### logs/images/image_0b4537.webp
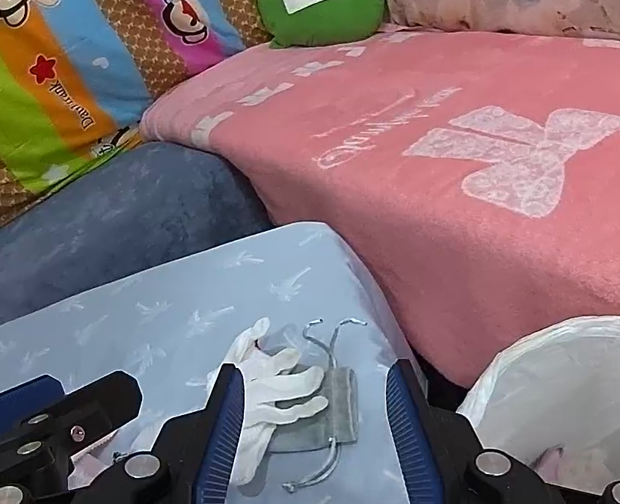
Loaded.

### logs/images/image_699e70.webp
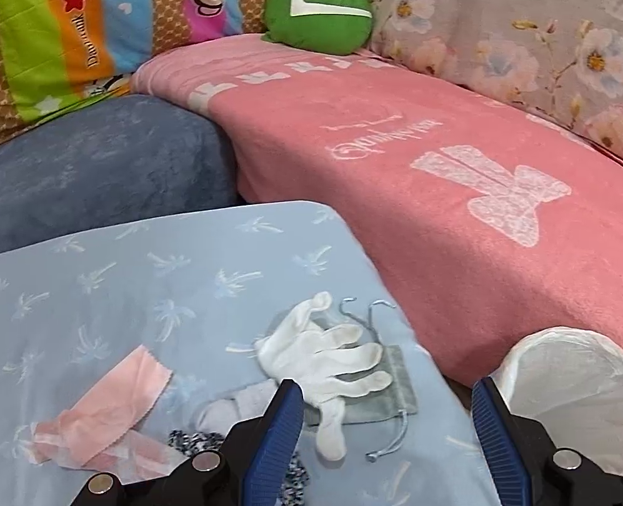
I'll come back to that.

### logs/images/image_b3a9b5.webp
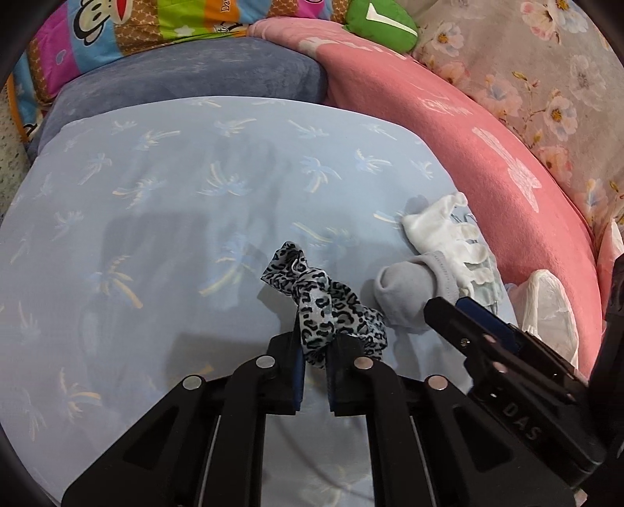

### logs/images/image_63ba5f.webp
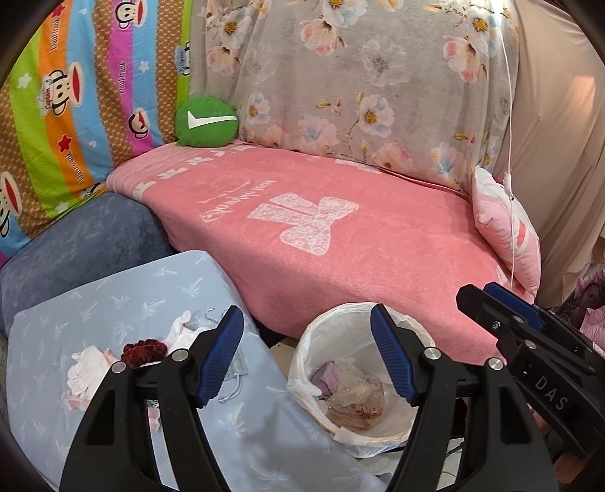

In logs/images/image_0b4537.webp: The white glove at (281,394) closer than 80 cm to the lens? Yes
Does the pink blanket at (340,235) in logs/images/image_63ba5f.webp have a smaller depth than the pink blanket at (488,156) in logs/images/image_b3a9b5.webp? No
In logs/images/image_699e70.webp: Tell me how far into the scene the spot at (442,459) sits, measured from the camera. 26.0 cm
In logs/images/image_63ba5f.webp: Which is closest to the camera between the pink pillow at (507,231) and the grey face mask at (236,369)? The grey face mask
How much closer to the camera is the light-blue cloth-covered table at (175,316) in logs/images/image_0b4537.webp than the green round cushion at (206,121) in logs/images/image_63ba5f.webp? 48.8 cm
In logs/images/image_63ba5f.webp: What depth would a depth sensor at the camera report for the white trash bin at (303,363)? 30.3 cm
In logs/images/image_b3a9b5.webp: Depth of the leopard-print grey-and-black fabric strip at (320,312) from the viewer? 9.8 cm
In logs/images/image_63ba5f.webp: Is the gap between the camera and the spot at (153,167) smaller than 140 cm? Yes
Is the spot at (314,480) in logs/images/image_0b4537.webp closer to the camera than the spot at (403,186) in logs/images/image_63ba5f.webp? Yes
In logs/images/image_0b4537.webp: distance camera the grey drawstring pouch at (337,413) 33.0 cm
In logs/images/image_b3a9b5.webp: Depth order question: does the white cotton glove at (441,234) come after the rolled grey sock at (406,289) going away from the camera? Yes
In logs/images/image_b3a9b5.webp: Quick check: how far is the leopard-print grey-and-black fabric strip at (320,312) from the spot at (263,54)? 65.4 cm
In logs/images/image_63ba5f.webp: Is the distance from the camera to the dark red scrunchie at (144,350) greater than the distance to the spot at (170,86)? No
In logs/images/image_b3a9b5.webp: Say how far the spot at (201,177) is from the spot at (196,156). 3.2 cm
